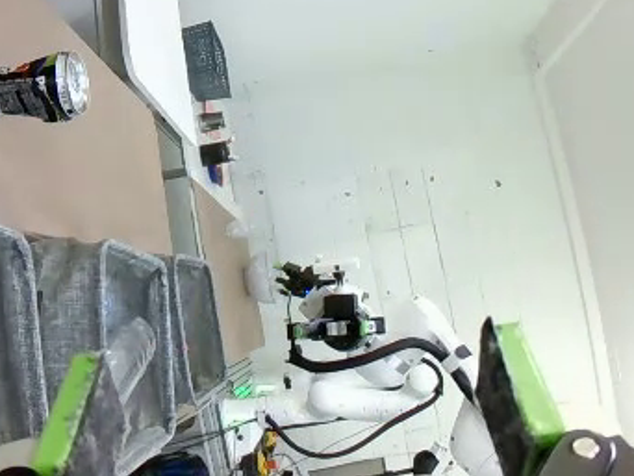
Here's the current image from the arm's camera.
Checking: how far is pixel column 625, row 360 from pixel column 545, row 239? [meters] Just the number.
0.8
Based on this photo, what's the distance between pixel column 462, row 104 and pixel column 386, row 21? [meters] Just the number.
0.8
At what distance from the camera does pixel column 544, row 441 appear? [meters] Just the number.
0.1
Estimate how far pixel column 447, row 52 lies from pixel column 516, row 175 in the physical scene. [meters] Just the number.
0.8
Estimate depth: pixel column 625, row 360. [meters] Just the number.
3.4
